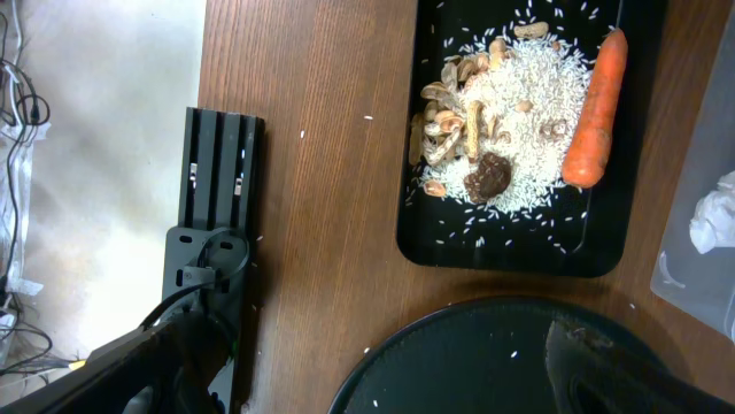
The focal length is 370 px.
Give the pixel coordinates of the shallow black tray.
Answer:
[518, 248]

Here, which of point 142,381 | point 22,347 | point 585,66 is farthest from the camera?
point 22,347

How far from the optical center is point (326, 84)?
12.80 inches

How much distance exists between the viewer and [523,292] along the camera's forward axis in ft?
1.15

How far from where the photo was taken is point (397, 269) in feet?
1.14

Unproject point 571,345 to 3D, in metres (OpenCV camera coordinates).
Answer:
(0.046, 0.031, 0.084)

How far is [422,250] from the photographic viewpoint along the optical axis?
34.0cm

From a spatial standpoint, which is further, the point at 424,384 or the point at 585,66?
the point at 424,384

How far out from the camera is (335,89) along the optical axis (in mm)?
325

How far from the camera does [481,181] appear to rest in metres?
0.33

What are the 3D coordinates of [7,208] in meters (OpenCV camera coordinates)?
(-0.335, 0.001, 0.342)

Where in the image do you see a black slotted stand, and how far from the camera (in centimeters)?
[213,197], 32.2 centimeters

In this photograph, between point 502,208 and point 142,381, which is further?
point 502,208

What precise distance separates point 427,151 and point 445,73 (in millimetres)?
67

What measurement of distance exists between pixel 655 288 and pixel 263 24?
43.2 centimetres

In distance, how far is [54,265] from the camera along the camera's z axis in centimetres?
34.9

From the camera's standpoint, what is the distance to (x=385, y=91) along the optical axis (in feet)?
1.07

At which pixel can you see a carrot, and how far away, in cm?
[592, 109], 30.7 cm

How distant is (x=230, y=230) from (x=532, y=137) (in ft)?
0.89

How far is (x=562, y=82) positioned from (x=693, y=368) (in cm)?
31.0
